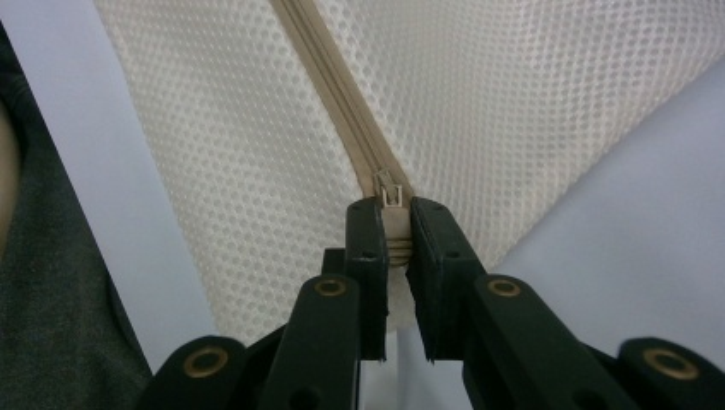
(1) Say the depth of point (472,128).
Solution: ~12.7 centimeters
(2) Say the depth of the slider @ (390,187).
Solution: ~9.6 centimeters
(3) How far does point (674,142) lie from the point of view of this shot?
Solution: ~14.8 centimeters
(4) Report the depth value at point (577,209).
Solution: ~14.2 centimeters
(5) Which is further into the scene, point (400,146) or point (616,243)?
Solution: point (616,243)
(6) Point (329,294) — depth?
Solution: ~6.6 centimeters
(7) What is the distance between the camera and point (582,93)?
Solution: ~13.6 centimeters
